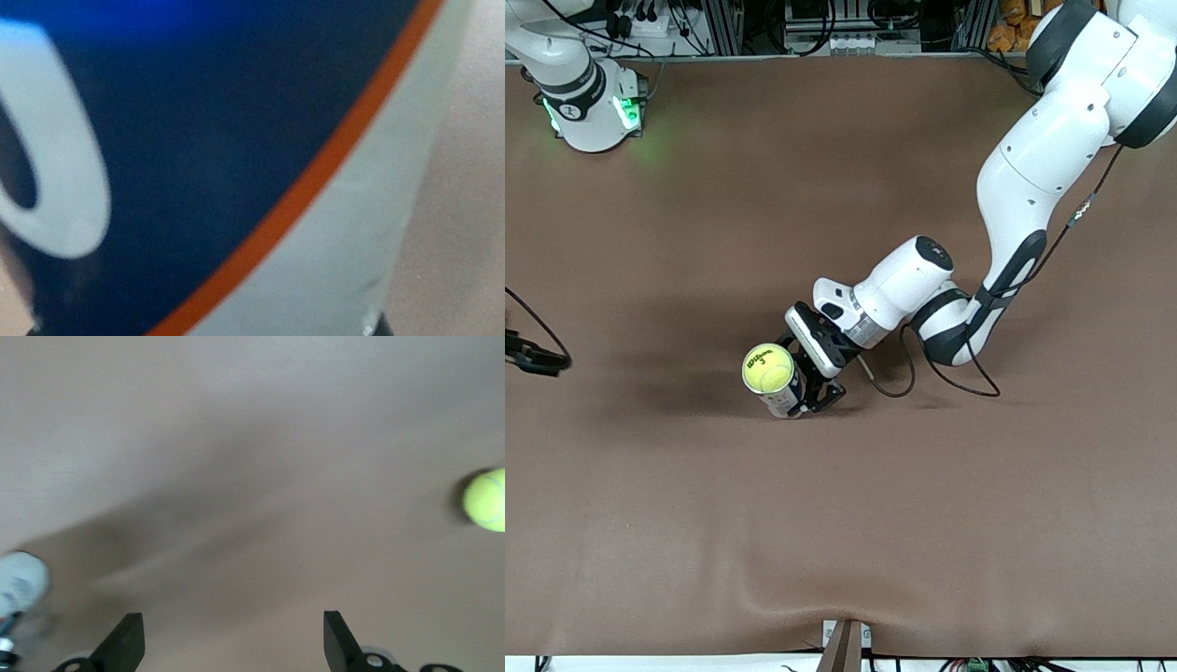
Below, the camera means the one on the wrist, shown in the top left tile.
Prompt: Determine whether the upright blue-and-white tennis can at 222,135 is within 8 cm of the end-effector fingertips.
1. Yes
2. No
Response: 2

